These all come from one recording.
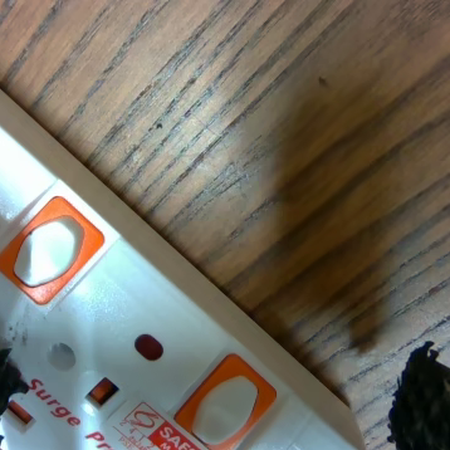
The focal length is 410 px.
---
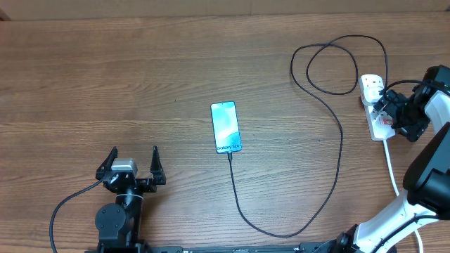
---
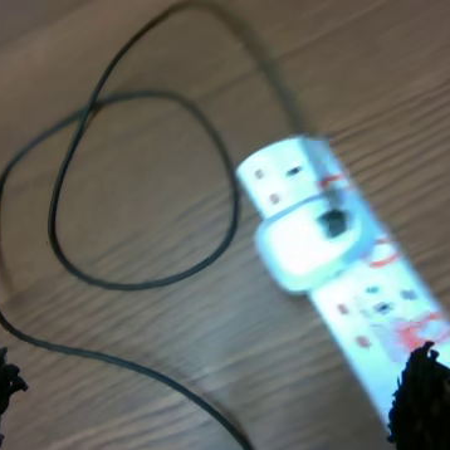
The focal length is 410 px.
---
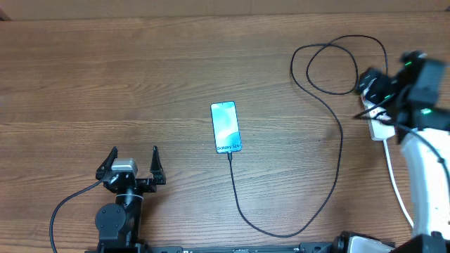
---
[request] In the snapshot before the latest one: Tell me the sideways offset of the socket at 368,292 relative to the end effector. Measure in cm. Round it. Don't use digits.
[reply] Ten centimetres to the right
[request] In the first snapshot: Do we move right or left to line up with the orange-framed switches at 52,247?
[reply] Left
